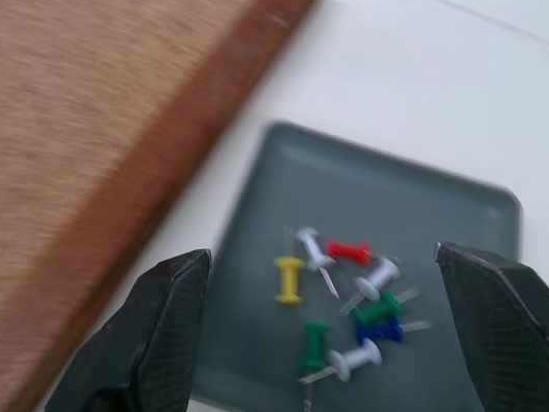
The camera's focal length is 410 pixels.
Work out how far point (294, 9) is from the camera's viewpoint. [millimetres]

174mm

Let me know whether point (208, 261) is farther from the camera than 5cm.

yes

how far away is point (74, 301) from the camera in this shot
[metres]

0.11m

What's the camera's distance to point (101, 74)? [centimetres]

15cm

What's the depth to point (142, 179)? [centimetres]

13cm

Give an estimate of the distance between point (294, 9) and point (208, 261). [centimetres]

12cm

